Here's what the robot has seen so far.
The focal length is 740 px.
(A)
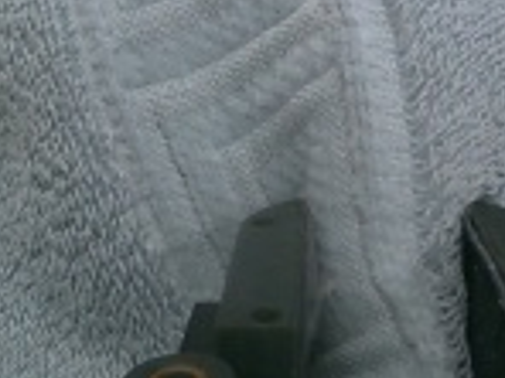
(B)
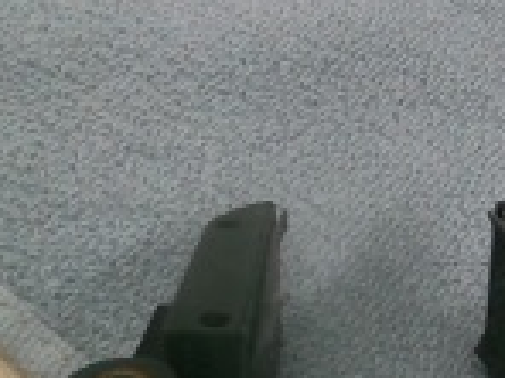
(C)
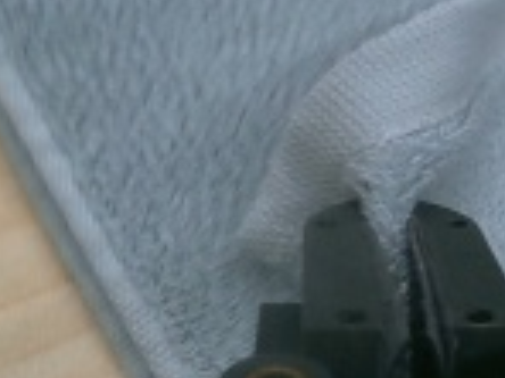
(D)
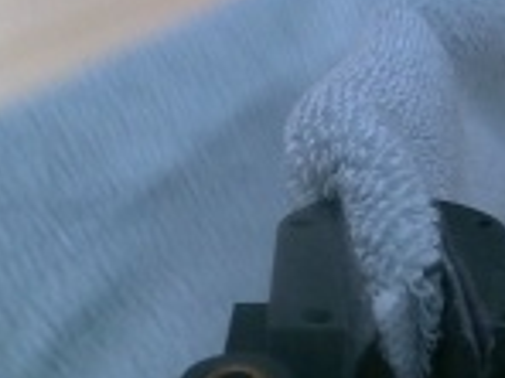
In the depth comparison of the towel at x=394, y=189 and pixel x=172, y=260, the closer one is the towel at x=394, y=189.
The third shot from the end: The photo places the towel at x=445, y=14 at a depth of 0.176m.
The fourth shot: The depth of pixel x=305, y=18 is 0.305m.
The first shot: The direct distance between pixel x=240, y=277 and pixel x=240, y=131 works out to 0.026m.
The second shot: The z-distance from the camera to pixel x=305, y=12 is 0.167m.
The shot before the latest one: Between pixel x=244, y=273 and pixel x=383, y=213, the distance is 0.028m.
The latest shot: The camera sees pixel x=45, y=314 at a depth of 0.189m.
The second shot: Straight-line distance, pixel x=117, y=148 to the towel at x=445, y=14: 0.089m.
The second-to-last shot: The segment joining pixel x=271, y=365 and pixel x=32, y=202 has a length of 0.070m.
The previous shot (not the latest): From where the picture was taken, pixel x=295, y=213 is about 0.124m away.
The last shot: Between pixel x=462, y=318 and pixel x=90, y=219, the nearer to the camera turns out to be pixel x=462, y=318.
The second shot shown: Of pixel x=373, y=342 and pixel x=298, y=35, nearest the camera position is pixel x=373, y=342.
